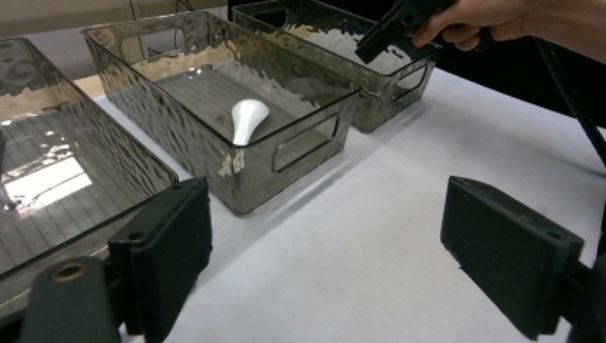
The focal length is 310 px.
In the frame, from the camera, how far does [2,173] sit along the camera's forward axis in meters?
0.263

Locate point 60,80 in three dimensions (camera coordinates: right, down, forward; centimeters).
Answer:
(-20.9, -7.8, 26.5)

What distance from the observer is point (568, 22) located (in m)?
0.274

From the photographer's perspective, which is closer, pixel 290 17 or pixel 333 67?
pixel 333 67

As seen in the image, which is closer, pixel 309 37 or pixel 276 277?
pixel 276 277

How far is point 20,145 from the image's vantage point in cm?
29.0

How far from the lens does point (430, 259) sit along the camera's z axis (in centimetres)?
25.4

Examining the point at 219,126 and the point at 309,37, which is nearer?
the point at 219,126

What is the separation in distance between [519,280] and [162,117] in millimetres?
281

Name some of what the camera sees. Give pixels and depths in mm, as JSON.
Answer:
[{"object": "white spoon", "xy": [246, 120], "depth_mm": 335}]

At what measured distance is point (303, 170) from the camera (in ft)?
0.972

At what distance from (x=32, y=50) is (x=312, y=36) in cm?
39.6

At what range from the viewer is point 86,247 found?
15.2 cm

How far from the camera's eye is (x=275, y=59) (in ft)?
1.180

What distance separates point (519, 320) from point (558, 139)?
0.469 meters

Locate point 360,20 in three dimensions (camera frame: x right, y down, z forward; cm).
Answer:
(8.9, -23.2, 47.4)

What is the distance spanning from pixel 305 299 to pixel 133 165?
0.159 metres

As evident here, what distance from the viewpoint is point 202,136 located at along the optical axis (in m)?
0.235
